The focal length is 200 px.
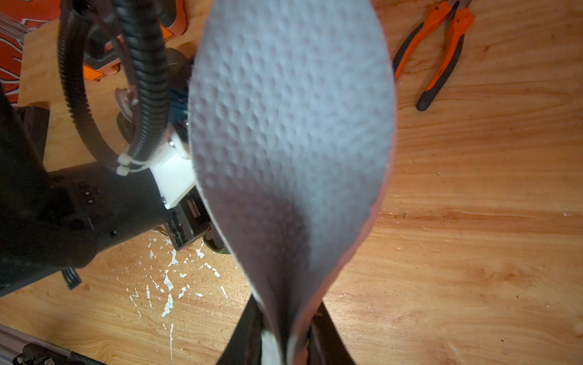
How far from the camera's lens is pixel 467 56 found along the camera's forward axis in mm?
233

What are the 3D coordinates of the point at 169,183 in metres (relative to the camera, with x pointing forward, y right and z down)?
(0.164, -0.092, 0.004)

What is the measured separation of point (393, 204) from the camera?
24.5 centimetres

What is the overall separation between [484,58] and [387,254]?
0.761ft

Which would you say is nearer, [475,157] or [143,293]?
[475,157]

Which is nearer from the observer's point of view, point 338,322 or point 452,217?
point 452,217

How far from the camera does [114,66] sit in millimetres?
421

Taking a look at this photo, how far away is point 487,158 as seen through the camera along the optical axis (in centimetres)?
21.9

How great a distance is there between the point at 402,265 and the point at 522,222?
0.394 ft

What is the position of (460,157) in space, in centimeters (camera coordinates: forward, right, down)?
(22.7, 19.5, -2.1)

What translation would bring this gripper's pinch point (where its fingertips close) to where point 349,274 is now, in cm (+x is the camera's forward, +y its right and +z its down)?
(15.9, 8.0, 6.1)

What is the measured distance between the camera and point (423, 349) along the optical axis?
0.22 m

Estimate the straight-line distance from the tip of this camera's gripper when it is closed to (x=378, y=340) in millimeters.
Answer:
219

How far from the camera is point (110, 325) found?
0.38 meters

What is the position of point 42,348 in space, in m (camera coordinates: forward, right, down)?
(0.428, -0.510, 0.334)

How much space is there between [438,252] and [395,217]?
5.4 centimetres

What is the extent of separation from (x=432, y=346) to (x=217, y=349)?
0.925 ft

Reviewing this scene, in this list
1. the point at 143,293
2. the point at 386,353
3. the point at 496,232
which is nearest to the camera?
the point at 496,232

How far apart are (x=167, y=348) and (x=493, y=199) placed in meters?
0.49

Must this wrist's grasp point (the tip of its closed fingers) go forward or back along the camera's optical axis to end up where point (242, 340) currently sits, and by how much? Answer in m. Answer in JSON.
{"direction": "back", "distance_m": 0.031}

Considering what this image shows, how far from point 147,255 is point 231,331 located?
0.20 meters

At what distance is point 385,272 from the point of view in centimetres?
24.1

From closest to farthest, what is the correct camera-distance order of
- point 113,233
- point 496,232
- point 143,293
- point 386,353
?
point 113,233, point 496,232, point 386,353, point 143,293

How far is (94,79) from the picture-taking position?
44.3 centimetres

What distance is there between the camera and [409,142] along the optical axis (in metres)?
0.24

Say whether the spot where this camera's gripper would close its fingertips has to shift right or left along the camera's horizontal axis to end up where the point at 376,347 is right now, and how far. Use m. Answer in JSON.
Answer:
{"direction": "right", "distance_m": 0.106}

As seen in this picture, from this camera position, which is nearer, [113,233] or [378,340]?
[113,233]
